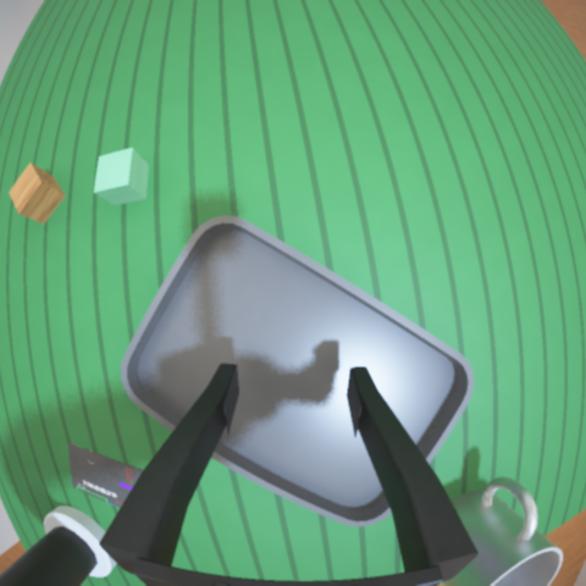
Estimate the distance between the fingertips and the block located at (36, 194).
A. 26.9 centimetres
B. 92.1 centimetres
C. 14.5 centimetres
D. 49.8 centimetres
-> A.
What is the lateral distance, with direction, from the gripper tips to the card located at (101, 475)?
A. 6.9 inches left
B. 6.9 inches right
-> A.
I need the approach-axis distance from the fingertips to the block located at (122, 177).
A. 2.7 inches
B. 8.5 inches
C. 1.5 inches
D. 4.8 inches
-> A.
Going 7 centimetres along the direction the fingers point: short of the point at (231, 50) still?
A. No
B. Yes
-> B.
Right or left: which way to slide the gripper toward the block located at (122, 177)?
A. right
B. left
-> B.
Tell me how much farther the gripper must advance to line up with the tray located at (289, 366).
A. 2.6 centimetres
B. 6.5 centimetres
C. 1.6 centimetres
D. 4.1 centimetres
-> D.
